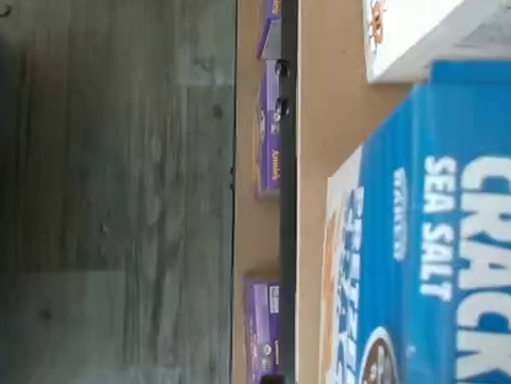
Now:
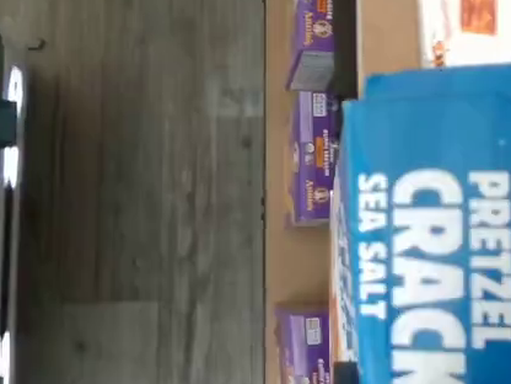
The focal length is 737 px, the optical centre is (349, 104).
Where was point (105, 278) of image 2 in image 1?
[71, 247]
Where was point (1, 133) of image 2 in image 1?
out of view
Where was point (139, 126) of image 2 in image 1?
[107, 94]
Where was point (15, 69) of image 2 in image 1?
out of view
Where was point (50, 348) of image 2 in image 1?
[16, 316]
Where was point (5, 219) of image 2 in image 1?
out of view
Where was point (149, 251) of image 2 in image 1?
[117, 220]
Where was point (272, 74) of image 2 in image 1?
[242, 43]
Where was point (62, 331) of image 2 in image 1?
[27, 299]
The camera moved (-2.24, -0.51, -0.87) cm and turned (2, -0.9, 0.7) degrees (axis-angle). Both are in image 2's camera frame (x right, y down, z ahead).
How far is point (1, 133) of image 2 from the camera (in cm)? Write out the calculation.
Same point in image 1: out of view, so can't triangulate
Estimated depth ≈ 65.7 cm
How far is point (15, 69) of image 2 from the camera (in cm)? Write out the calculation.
Same point in image 1: out of view, so can't triangulate
Estimated depth ≈ 72.9 cm
